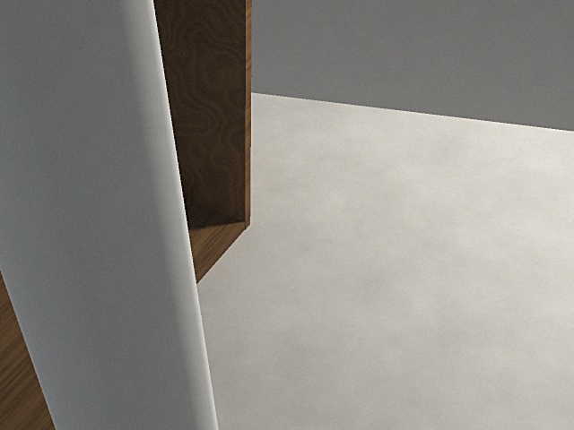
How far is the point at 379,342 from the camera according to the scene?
941mm

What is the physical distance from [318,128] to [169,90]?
8.58 inches

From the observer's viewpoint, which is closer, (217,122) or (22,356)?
(22,356)

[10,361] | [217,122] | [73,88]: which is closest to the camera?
[73,88]

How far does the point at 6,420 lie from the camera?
856 mm

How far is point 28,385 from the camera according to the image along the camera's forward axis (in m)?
0.883

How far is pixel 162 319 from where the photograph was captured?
0.328 metres

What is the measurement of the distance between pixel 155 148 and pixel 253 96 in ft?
3.059

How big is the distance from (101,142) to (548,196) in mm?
870

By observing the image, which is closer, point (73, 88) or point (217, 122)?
point (73, 88)

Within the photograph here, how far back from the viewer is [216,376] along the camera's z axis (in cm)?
90.8

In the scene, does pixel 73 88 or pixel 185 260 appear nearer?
pixel 73 88

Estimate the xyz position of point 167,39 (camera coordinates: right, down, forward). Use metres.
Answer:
(-0.096, -0.141, 0.966)

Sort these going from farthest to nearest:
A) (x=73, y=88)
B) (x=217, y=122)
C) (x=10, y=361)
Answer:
(x=217, y=122) > (x=10, y=361) > (x=73, y=88)

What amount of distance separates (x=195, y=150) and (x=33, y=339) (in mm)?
693

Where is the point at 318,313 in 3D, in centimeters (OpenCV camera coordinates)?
(2.5, 7.9, 96.5)

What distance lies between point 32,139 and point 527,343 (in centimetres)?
73.3

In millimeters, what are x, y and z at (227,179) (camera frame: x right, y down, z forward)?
(-51, -30, 1022)

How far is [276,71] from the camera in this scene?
2.576 meters

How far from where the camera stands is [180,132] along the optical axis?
1.017m

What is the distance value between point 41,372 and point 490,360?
0.628 m

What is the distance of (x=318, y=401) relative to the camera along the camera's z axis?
890 mm

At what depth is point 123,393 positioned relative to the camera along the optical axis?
1.122 ft
